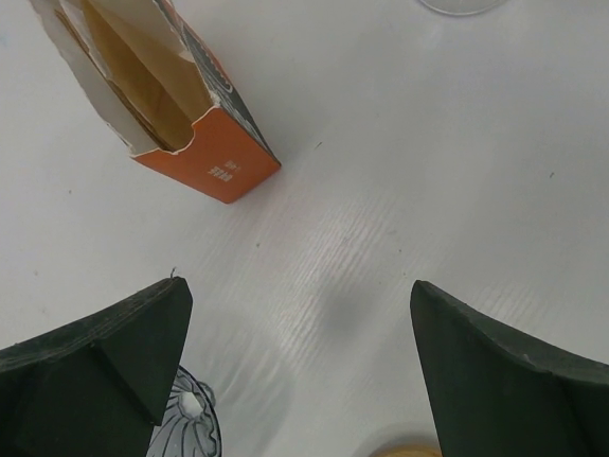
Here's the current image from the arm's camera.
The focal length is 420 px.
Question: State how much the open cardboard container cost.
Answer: can't tell from the photo

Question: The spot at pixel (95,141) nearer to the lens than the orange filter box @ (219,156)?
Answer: No

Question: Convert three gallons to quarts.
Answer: Three gallons is 12 quarts.

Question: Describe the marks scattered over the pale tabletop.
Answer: small dark specks and faint scratches

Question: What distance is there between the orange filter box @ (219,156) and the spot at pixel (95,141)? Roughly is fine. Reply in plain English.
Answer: The direct distance between the orange filter box @ (219,156) and the spot at pixel (95,141) works out to 18 cm.

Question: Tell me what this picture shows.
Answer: Two dark gripper fingers reach over a pale, speckled surface with an open orange and white box, a dark wire object, part of a clear round item and a tan curved edge.

